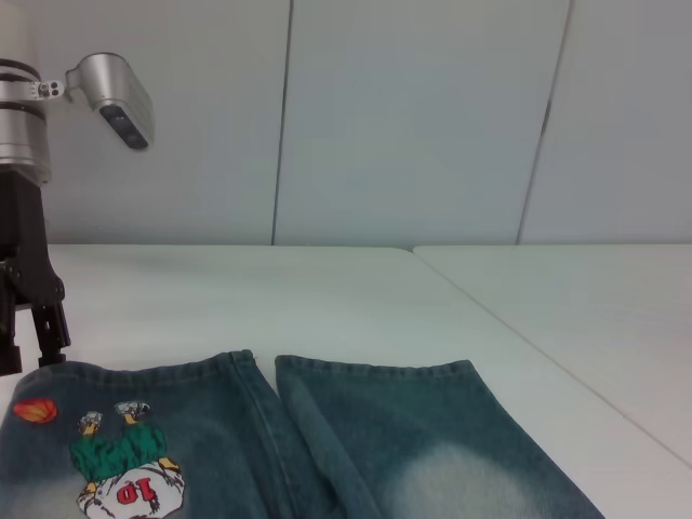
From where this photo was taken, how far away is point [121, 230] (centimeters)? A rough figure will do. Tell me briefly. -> 81 centimetres from the camera.
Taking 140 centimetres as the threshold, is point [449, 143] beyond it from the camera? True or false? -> False
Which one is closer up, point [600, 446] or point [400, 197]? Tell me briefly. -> I'd say point [600, 446].
